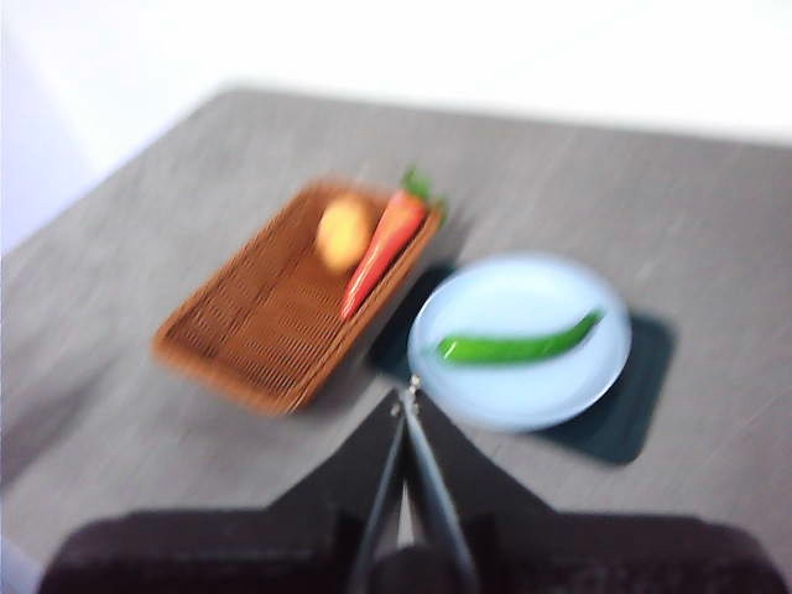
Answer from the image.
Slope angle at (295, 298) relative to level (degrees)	1
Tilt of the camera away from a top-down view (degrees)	43
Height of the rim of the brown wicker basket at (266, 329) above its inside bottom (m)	0.056
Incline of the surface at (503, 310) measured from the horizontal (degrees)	3
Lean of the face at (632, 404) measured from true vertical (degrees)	86
